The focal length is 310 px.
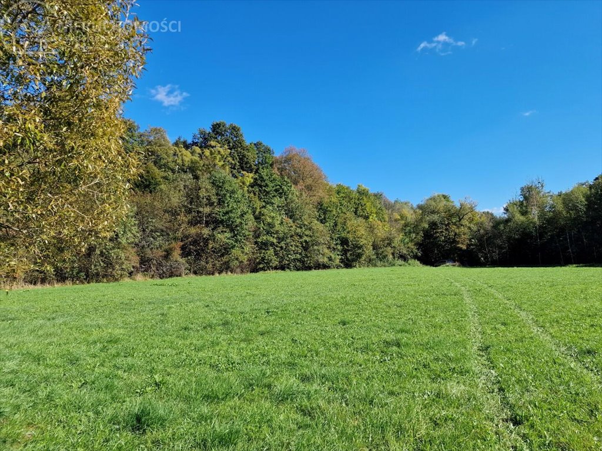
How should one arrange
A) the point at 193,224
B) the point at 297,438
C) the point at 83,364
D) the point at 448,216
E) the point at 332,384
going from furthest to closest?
1. the point at 448,216
2. the point at 193,224
3. the point at 83,364
4. the point at 332,384
5. the point at 297,438

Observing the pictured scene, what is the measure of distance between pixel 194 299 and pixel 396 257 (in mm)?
45761

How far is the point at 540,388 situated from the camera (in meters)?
4.64

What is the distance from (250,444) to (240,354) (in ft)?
10.8

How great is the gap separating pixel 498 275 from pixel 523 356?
24.3 meters

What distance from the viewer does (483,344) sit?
277 inches

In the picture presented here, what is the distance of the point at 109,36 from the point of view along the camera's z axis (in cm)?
387

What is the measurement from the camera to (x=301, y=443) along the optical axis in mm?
3387

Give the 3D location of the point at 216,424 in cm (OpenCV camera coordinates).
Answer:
(-101, 239, 371)

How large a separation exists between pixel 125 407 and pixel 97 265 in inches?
1185

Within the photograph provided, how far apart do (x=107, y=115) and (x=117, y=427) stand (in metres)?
3.87

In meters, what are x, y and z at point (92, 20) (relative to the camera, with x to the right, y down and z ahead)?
(-2.44, -2.39, 3.60)

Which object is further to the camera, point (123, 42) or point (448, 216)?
point (448, 216)

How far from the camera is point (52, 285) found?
26.5 metres

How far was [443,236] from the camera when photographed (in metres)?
57.9

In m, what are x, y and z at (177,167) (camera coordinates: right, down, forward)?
(-16.71, -7.94, 41.94)

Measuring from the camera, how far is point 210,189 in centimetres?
3878

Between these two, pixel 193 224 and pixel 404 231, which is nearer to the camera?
pixel 193 224

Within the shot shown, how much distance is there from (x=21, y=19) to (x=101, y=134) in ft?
4.20

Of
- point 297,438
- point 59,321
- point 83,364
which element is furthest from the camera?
point 59,321

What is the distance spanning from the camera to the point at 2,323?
10297 mm

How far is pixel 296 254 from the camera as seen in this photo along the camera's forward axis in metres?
46.1

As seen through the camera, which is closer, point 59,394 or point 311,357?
point 59,394
